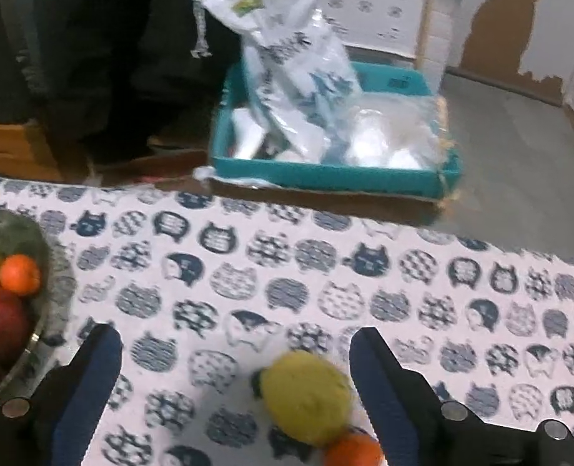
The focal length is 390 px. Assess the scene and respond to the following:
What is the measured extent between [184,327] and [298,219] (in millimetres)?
156

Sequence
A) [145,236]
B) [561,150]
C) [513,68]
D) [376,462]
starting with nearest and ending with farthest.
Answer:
[376,462], [145,236], [561,150], [513,68]

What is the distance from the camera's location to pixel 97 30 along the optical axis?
0.471 metres

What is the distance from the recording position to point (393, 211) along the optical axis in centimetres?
54.9

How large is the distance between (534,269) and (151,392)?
414mm

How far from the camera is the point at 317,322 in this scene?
35.0cm

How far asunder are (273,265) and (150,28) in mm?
456

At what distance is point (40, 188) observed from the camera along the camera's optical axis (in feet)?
1.350

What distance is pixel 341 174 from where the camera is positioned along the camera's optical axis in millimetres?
503

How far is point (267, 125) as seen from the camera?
57.3cm

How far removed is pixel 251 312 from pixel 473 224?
0.818 meters

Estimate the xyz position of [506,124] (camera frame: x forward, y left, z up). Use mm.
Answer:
(1278, -863, 411)

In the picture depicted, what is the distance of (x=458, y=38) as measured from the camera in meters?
1.342

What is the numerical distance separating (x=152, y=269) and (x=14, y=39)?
1.641ft

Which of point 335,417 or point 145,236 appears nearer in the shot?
point 335,417

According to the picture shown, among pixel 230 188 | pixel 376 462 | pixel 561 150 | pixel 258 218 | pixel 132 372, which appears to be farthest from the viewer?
pixel 561 150

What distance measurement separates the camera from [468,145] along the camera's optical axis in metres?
1.169

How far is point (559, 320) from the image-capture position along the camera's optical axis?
13.76 inches

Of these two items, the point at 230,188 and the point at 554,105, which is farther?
the point at 554,105

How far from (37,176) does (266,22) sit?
746mm

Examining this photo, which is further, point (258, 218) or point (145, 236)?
point (258, 218)

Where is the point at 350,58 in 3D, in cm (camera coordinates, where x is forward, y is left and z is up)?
(68.5, -13.1, 33.5)

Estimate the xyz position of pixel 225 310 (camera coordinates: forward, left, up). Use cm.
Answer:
(34.2, 5.5, -7.1)
